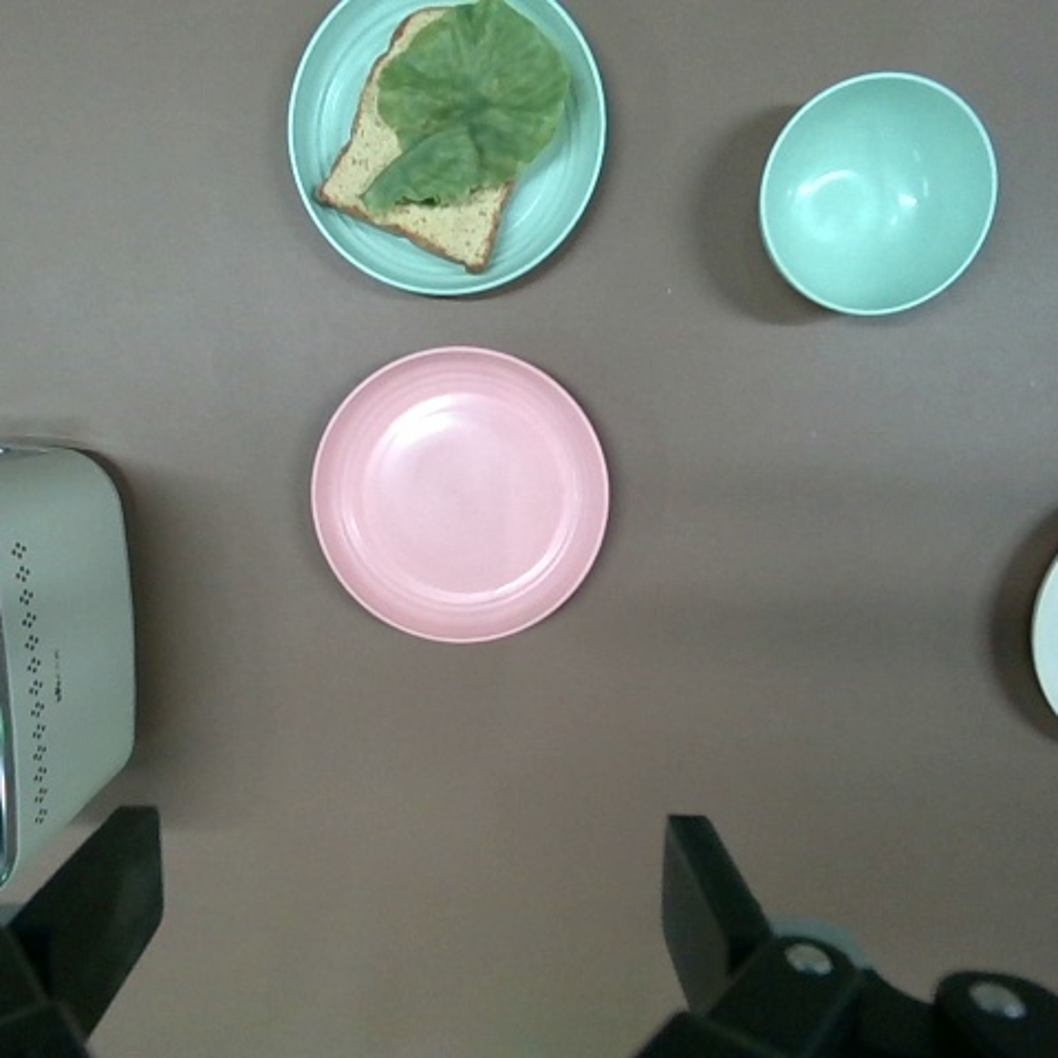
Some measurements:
width of the pink plate at <457, 468> in scene ... 198 mm
depth reading for the blue plate at <545, 208> ... 544 mm
